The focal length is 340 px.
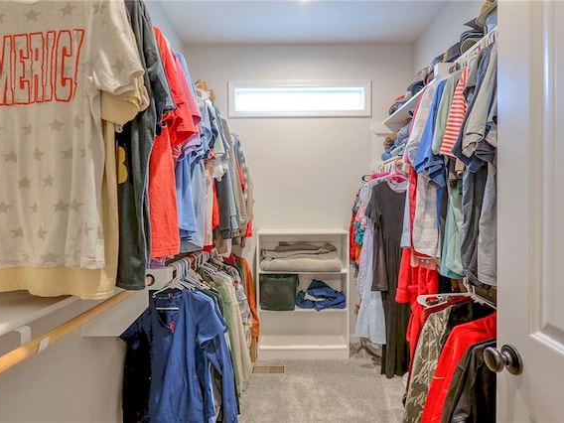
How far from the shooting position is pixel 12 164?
0.79 metres

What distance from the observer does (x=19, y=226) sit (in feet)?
2.59

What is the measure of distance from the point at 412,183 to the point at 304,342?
1.83m

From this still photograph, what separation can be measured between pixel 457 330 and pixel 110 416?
4.73 ft

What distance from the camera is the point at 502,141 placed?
83 cm

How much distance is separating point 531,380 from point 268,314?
2410 mm

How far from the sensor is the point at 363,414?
6.44 ft

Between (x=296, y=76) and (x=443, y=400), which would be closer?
(x=443, y=400)

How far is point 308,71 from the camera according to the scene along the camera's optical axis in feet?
9.94

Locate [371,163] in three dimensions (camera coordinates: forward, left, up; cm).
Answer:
(304, -80, 43)

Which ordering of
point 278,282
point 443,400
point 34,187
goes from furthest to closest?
point 278,282, point 443,400, point 34,187

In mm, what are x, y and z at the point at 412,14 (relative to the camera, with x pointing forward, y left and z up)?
(2562, -981, 1485)

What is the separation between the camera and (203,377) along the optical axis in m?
1.48

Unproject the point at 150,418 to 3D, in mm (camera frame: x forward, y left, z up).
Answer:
(1431, 569, -894)

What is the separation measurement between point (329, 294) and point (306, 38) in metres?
2.19

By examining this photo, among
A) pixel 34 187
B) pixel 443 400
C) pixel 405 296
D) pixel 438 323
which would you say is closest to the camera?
pixel 34 187

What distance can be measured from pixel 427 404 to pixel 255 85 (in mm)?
2680

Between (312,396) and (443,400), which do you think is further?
(312,396)

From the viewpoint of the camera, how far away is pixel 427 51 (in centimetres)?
272

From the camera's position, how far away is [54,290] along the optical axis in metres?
0.79

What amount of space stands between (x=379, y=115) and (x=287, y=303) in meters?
1.83

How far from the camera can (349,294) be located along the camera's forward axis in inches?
114
